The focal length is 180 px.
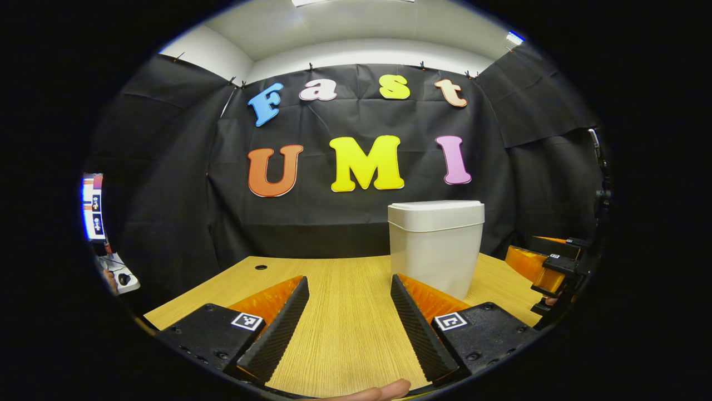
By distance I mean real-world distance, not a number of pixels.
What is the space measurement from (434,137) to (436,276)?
2.563 feet

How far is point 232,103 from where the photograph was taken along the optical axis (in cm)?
76.3

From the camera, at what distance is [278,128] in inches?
31.16

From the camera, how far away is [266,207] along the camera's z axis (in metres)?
0.74

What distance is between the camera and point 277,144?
2.566ft

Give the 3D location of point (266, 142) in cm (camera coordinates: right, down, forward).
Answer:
(-43.6, -35.9, 77.8)

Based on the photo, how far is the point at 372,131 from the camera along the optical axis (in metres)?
0.81

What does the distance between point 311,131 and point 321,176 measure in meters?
0.28

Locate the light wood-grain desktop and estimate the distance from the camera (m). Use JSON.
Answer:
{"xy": [344, 317], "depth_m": 0.319}

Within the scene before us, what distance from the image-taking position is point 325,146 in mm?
794

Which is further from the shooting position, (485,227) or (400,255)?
(485,227)

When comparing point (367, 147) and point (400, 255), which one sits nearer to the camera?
point (400, 255)

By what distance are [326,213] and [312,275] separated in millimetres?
309

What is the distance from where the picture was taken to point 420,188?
0.78 meters

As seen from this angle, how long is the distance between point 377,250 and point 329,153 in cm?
54.5

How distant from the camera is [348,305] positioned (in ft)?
1.22

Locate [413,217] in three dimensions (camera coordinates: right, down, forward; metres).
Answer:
(0.103, 0.024, 0.288)

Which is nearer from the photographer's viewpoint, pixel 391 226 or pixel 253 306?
pixel 253 306
